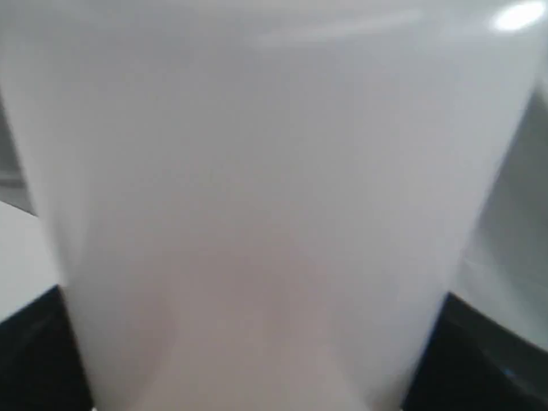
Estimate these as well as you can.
sensor-to-spot at column 31, row 263 distance (centimeters) = 59.2
depth reading for the spot at column 20, row 250 (centimeters) = 60.5
est. distance the spot at column 462, row 345 to the spot at column 71, row 383 (centimeters) = 6.9
the spot at column 510, row 377 depth estimate (centimeters) = 7.3
depth reading for the spot at column 462, row 345 (centimeters) = 8.6
est. distance the spot at column 525, row 361 to the spot at column 510, row 377 (centimeters) = 0.8
range to the spot at column 63, row 393 (centimeters) = 9.0
measured depth of the spot at column 525, row 361 (centimeters) = 7.9
